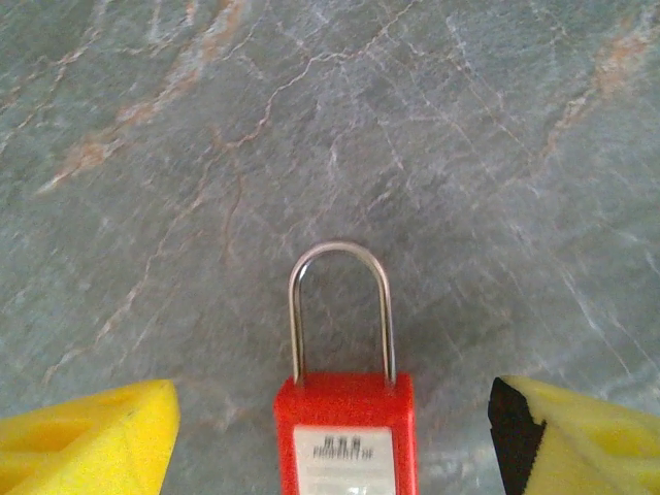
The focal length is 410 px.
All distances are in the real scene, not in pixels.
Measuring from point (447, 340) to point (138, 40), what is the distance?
13.7 centimetres

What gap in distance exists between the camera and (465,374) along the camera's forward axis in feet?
0.401

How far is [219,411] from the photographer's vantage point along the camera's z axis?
0.138 m

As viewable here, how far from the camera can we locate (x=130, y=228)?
0.451ft

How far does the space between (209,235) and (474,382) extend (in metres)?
0.095

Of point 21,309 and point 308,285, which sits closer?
point 308,285

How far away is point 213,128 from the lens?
129 mm

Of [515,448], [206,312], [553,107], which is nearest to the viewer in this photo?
[515,448]

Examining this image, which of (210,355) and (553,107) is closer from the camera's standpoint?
(553,107)

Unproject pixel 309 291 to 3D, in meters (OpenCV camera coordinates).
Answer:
(-0.005, 0.014, 0.129)

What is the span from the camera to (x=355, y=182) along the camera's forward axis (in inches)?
4.84

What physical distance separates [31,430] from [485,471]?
120 mm

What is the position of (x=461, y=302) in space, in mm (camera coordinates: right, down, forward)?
(41, 16, 121)

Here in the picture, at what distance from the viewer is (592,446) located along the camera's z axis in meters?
0.063

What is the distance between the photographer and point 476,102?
11.5cm

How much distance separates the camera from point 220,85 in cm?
12.8

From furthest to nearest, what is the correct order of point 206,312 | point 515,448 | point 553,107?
point 206,312, point 553,107, point 515,448

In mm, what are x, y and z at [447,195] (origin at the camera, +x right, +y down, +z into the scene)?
(36, -16, 119)

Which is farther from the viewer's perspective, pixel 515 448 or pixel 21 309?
pixel 21 309

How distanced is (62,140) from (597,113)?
168mm

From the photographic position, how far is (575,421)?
0.070 metres

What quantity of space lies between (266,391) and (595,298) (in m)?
0.104

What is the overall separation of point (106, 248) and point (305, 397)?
0.086m
